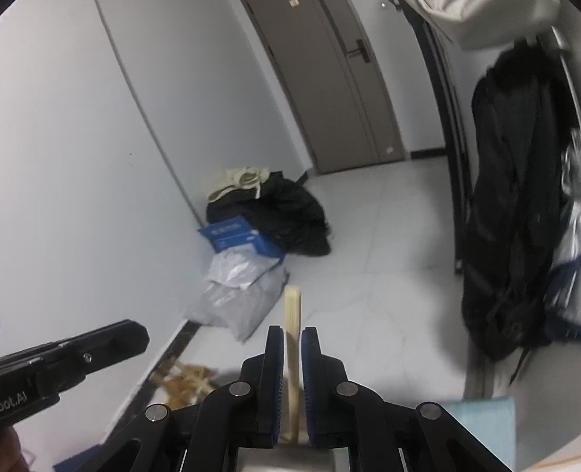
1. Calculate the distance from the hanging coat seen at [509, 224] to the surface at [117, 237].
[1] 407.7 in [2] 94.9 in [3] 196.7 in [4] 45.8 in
[4]
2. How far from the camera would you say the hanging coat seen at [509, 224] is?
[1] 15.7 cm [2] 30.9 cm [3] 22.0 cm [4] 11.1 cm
[3]
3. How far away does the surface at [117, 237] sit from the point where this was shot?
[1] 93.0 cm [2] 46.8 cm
[1]
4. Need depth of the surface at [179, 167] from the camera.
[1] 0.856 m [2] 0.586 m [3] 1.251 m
[3]
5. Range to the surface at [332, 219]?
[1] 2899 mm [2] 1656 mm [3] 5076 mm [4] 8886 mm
[2]
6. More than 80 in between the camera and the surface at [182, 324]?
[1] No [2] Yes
[1]
